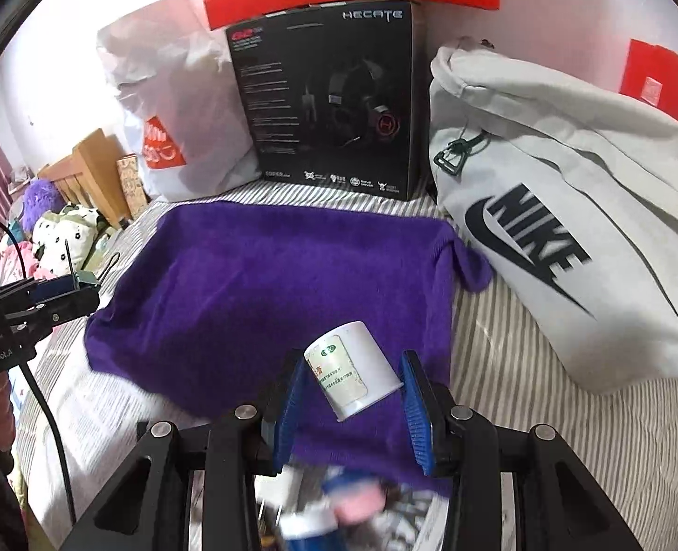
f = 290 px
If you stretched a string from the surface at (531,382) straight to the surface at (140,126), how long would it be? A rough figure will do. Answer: 0.55 m
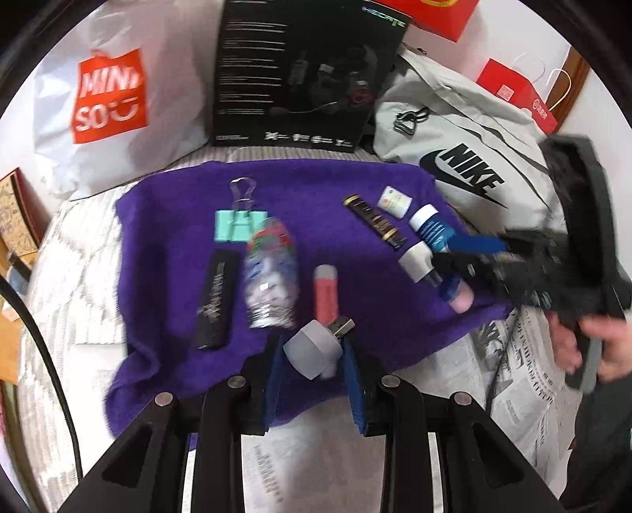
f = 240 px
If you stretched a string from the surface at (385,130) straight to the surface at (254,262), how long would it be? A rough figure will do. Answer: 0.29 m
